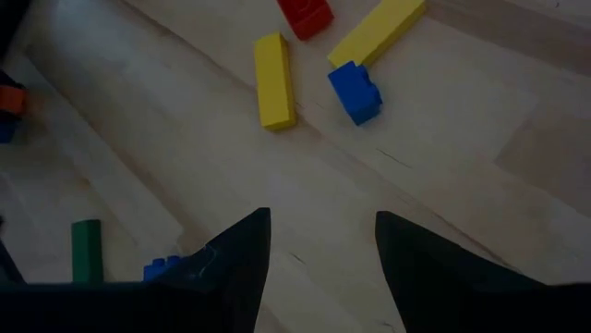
depth of the red brick at column 307, row 15
A. 0.222 metres
B. 0.146 metres
-> A
Which is nearer to the camera, would you say: pixel column 183, row 100 or pixel column 512, row 74?
A. pixel column 512, row 74
B. pixel column 183, row 100
-> A
How far is pixel column 126, row 86 from me, looking through this camera?
A. 0.320 metres
B. 0.162 metres
-> A
When you look at this photo, can you tell me which of the two, pixel column 176, row 101 or the blue brick at column 355, row 91, is positioned farther away from the camera that took it?
A. the blue brick at column 355, row 91
B. pixel column 176, row 101
-> B
Of pixel column 491, row 215 and pixel column 336, row 288, which has the smaller depth?
A. pixel column 336, row 288
B. pixel column 491, row 215
-> B
Where along the depth axis is pixel column 279, row 176, counting from the camera?
A. 0.506 metres
B. 0.240 metres
C. 0.114 metres
D. 0.054 metres
-> B
